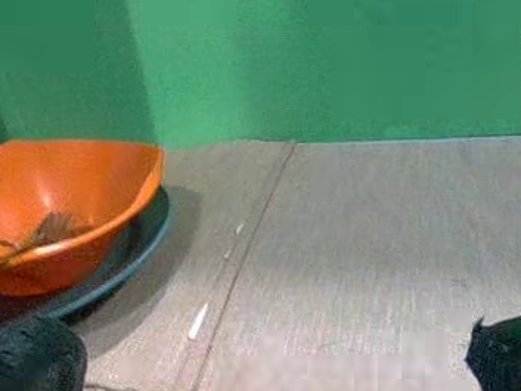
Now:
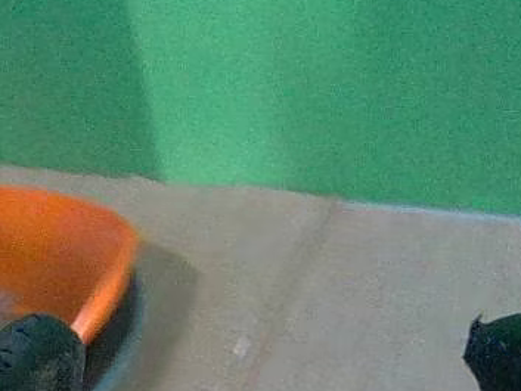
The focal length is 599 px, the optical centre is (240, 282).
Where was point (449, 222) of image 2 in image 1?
[377, 147]
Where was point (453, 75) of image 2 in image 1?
[366, 38]
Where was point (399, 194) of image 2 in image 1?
[339, 132]
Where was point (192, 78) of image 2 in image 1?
[178, 61]
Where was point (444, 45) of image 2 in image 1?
[358, 17]
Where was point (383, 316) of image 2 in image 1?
[336, 202]
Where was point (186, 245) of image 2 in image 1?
[186, 181]
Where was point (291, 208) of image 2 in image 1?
[261, 152]
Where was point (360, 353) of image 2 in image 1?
[324, 222]
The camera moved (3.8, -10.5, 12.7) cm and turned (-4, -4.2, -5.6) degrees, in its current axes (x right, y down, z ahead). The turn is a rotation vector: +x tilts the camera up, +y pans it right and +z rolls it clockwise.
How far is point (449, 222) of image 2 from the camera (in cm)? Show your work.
Match in image 1: (377, 147)
Lens distortion: small
Corrected for the turn = (377, 147) rotated by (4, 4.2, 5.6) degrees = (442, 116)
Disparity in y = 116 - 222 = -106 px
Pixels from centre = 116 - 282 = -166 px
Depth = (focal length * move down - pixels from centre * move ahead) / disparity = (599 * (-10.5) - (-166) * 12.7) / (-106) = (-6289.5 - (-2108.2)) / (-106) = -4181.3 / (-106) = 39.4 cm
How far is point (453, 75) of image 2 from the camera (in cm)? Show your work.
Match in image 1: (366, 38)
Lens distortion: small
Corrected for the turn = (366, 38) rotated by (4, 4.2, 5.6) degrees = (444, -1)
Disparity in y = -1 - 75 = -76 px
Pixels from centre = -1 - 282 = -283 px
Depth = (focal length * move down - pixels from centre * move ahead) / disparity = (599 * (-10.5) - (-283) * 12.7) / (-76) = (-6289.5 - (-3594.1)) / (-76) = -2695.4 / (-76) = 35.5 cm
